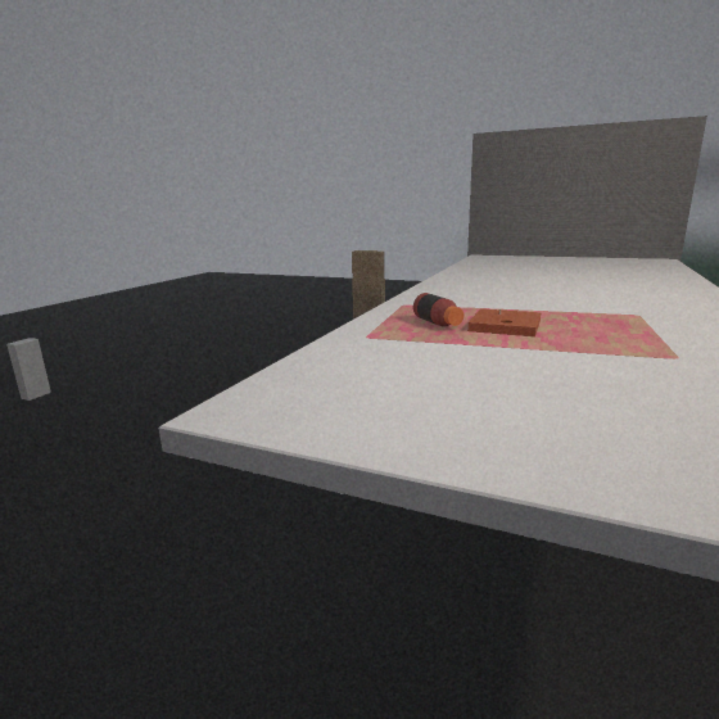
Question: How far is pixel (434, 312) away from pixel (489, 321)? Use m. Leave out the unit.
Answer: 0.089

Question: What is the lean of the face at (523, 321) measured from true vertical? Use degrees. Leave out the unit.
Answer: 88

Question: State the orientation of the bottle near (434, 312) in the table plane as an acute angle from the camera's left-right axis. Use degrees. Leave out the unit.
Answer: 66

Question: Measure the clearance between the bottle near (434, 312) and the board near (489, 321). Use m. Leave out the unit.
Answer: 0.010

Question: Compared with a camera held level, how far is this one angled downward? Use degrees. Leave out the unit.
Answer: 18

